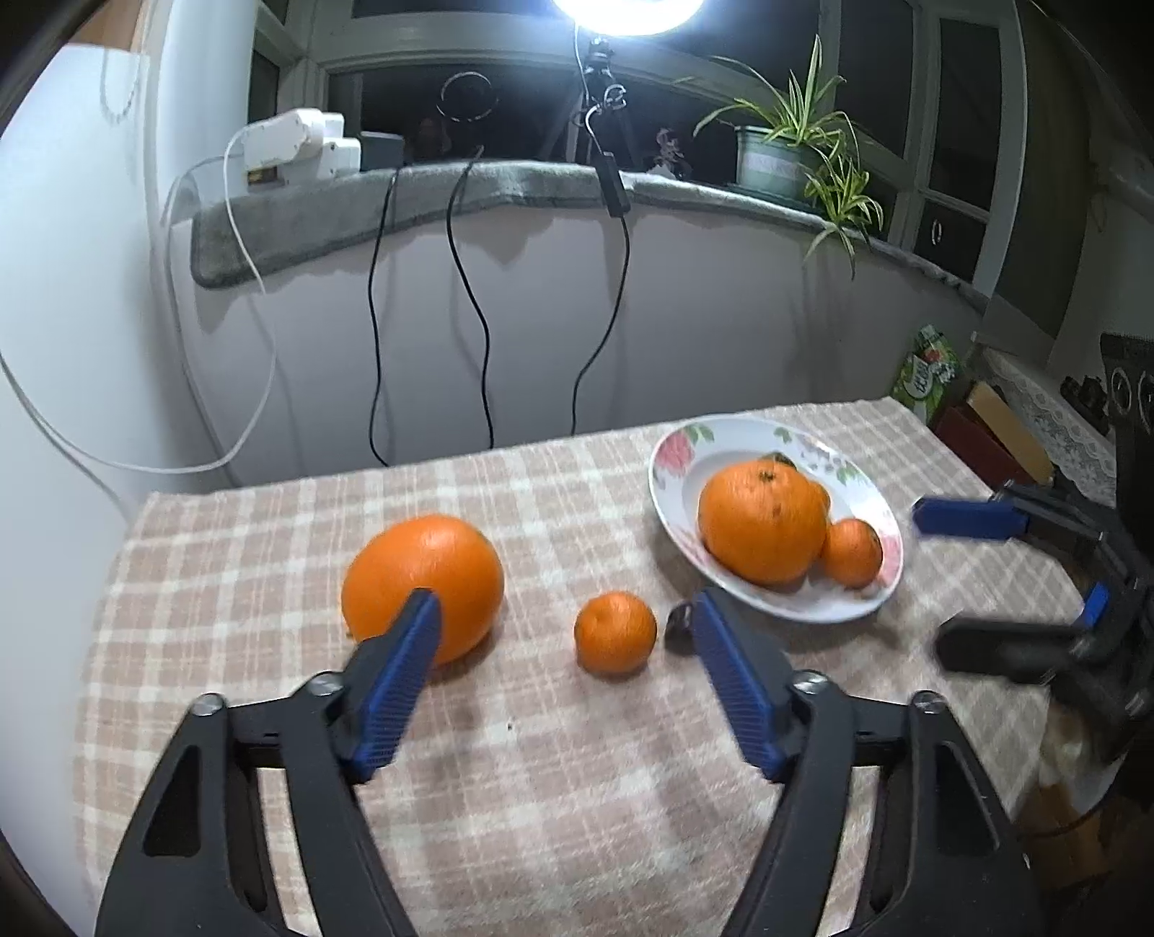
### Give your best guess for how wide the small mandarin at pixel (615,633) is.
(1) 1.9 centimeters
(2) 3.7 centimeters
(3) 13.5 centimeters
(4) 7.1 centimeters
(2) 3.7 centimeters

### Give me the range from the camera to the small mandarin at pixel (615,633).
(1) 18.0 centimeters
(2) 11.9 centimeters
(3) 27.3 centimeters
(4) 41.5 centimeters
(1) 18.0 centimeters

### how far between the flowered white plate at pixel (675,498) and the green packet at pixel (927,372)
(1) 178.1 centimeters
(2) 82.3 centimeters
(2) 82.3 centimeters

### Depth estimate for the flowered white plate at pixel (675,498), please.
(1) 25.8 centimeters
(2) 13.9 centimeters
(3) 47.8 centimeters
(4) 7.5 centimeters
(1) 25.8 centimeters

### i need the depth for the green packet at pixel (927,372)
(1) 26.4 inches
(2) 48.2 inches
(1) 26.4 inches

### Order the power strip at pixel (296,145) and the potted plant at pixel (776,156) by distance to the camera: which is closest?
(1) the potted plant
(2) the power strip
(2) the power strip

